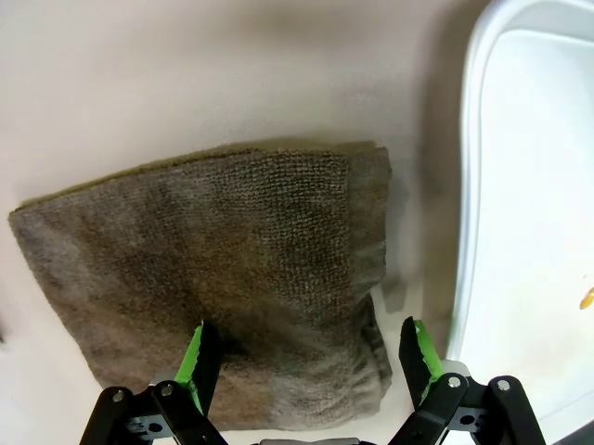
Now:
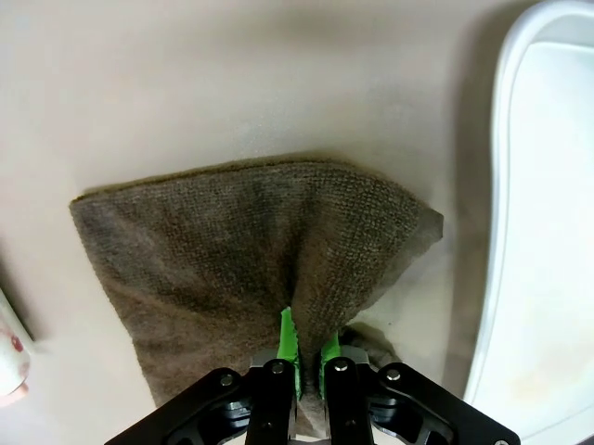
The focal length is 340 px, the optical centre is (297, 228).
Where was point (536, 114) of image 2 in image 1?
[509, 106]
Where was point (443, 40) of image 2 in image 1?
[410, 28]
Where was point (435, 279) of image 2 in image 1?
[402, 277]
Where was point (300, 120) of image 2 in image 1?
[257, 110]
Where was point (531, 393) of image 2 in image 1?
hidden
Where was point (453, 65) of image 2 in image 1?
[420, 54]
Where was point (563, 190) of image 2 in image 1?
[537, 186]
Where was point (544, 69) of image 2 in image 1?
[518, 60]
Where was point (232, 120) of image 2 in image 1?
[187, 111]
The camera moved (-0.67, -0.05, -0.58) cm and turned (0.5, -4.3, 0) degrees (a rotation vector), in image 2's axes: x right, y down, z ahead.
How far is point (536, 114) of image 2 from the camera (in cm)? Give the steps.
In image 1: (509, 106)
Lens distortion: too large to triangulate
Estimated depth ~ 11.3 cm
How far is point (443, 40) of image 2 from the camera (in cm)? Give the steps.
In image 1: (410, 28)
Lens distortion: too large to triangulate
Estimated depth ~ 10.7 cm
